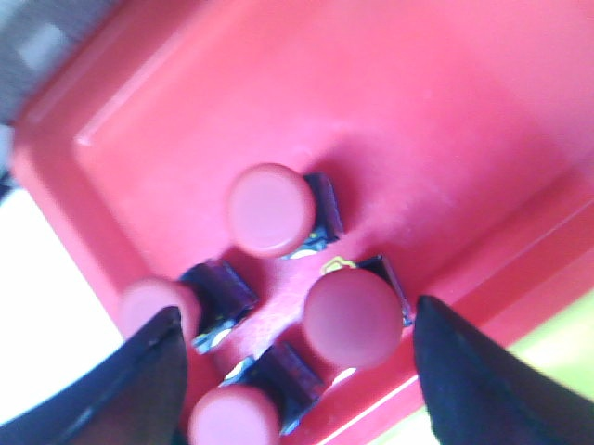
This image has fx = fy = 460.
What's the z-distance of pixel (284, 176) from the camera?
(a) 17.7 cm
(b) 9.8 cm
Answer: (a)
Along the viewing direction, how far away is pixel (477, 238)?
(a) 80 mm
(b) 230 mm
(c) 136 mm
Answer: (b)
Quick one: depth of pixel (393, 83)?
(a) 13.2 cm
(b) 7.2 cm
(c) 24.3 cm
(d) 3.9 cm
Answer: (c)
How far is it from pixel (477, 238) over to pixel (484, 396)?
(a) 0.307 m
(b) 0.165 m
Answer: (b)
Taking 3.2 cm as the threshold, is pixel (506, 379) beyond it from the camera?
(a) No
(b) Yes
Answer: (b)
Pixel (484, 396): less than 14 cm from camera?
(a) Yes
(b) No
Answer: (a)
